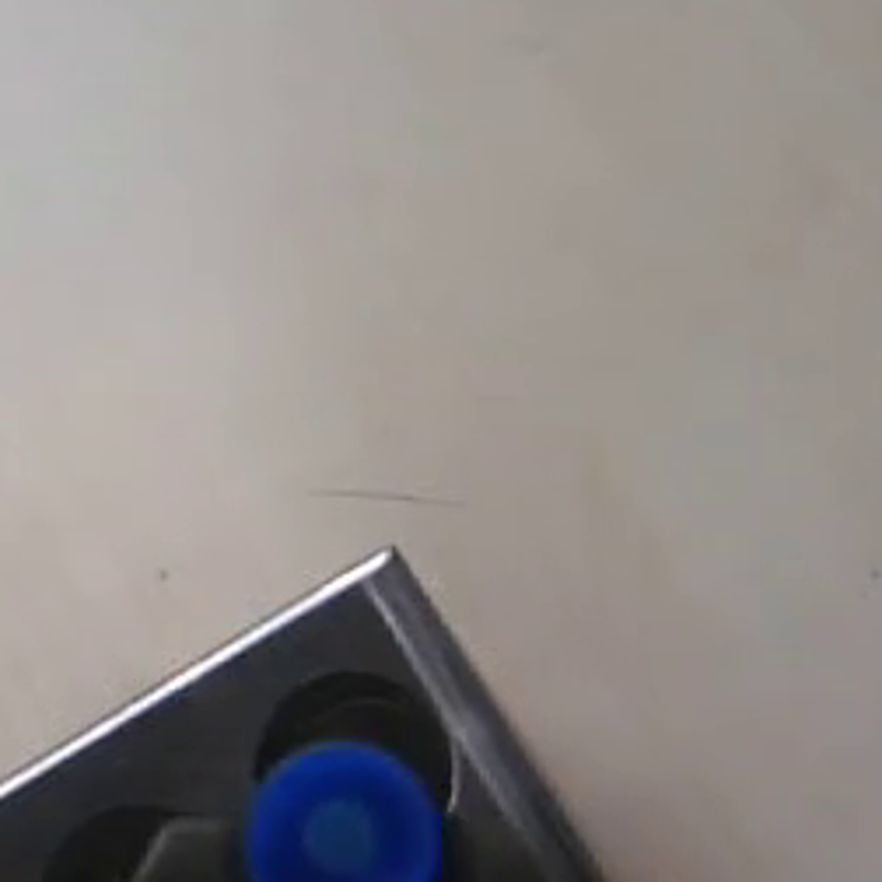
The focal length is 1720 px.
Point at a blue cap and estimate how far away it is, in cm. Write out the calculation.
Pixel: (344, 831)
Edge pixels: (250, 843), (439, 843)
Apparent size = 439 - 250 = 189 px
Physical size ~ 1.1 cm
Distance from the camera = focal length * physical size / apparent size = 1720 * 1.1 / 189 = 10.0 cm
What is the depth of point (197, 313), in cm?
28.2
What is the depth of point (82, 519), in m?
0.275
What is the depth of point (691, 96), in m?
0.287
